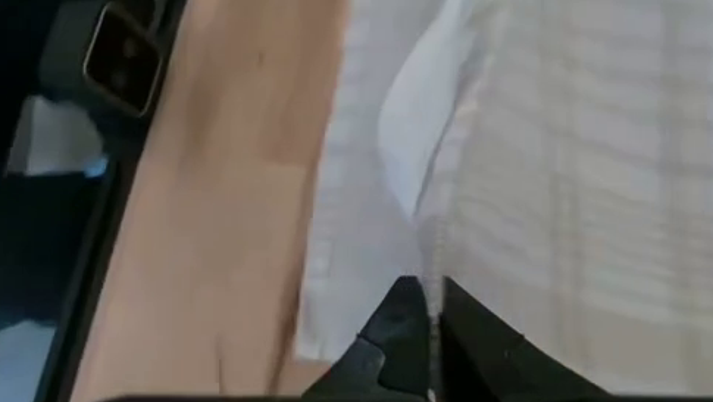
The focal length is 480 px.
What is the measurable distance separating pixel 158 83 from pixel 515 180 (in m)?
0.200

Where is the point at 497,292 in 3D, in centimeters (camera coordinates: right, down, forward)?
(5.8, 3.7, 19.2)

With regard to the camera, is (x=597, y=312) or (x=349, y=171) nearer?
(x=597, y=312)

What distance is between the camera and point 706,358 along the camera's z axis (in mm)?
176

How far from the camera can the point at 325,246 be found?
22.5 cm

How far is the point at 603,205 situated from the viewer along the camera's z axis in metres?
0.198

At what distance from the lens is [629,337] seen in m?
0.183

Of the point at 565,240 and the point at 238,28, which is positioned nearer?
the point at 565,240

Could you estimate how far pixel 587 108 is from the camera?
0.695 feet

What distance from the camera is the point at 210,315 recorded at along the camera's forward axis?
234 millimetres

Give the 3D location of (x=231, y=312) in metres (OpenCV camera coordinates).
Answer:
(-0.060, 0.054, 0.233)

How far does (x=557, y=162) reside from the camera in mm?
206

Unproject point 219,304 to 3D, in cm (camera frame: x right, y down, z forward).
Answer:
(-6.6, 5.1, 23.5)

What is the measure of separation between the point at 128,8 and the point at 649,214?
0.278 m

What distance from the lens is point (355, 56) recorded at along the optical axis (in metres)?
0.258

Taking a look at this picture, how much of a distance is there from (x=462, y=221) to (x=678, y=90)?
0.378 feet

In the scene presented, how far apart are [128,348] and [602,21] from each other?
279 millimetres

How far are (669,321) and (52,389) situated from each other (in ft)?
0.940

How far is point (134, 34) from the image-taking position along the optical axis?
0.845 ft

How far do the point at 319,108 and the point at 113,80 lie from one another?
10.3 centimetres
